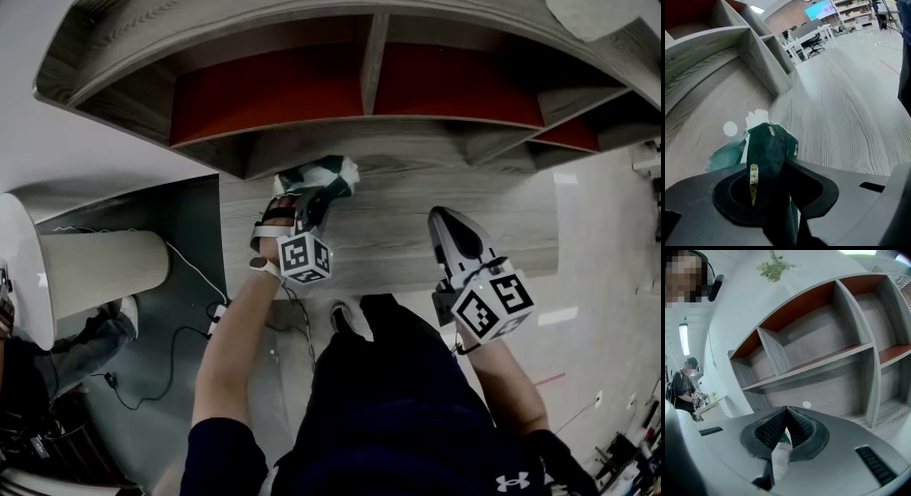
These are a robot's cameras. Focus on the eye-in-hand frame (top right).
How far is the pack located at [768, 143] located from the spot at [761, 63]?
Around 38.9 cm
Need to know if the spot at [792, 41] is further from the camera than the pack located at [768, 143].
Yes
depth from camera for the spot at [789, 49]
Around 193.7 cm
Now find how far the spot at [708, 137] is from the spot at [824, 92].
Around 38.4 cm
What's the camera's distance to the spot at [765, 169]?
Around 8.4 cm
What's the depth of the spot at [824, 92] in this frame?
Around 29.6 cm
